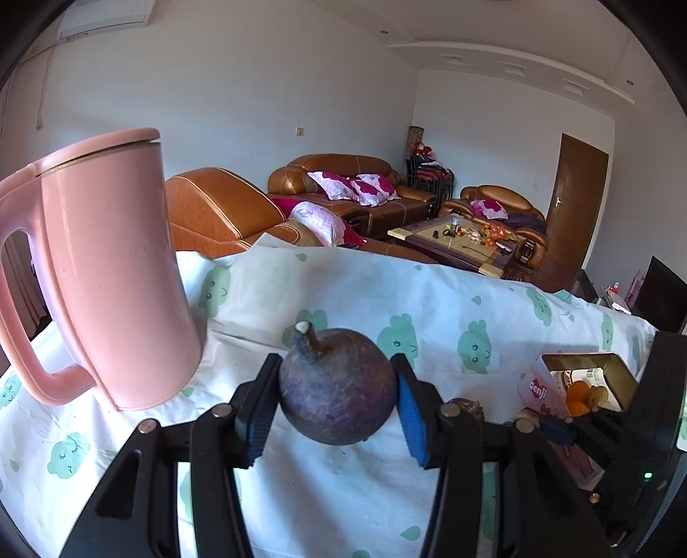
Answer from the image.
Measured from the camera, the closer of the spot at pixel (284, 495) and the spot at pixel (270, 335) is the spot at pixel (284, 495).
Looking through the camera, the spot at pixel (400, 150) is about 388 cm away.
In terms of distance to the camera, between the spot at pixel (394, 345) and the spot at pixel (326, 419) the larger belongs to the spot at pixel (394, 345).
